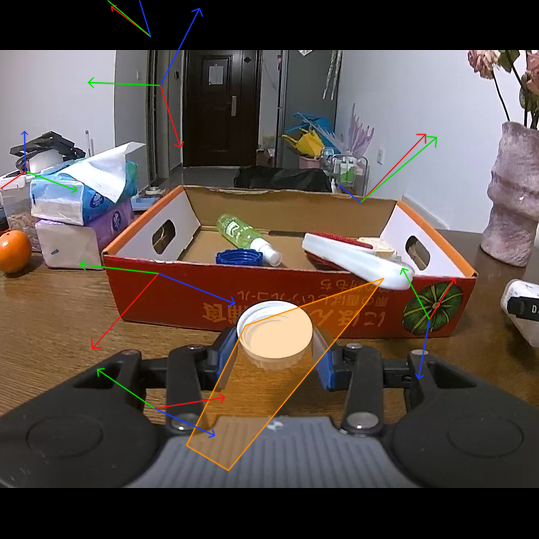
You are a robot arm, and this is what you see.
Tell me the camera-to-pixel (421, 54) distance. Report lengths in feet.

3.3 feet

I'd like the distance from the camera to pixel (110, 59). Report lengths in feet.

5.8 feet

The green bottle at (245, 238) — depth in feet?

1.2 feet

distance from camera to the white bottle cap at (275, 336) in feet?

0.5 feet

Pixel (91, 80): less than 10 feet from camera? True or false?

true

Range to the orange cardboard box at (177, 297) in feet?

0.8 feet

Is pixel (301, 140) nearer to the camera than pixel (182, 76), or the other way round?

pixel (301, 140)

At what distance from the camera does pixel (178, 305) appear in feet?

0.8 feet

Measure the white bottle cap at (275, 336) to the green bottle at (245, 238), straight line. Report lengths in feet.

0.8 feet

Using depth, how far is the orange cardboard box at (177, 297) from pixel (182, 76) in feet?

15.0 feet

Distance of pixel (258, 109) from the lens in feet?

13.0 feet

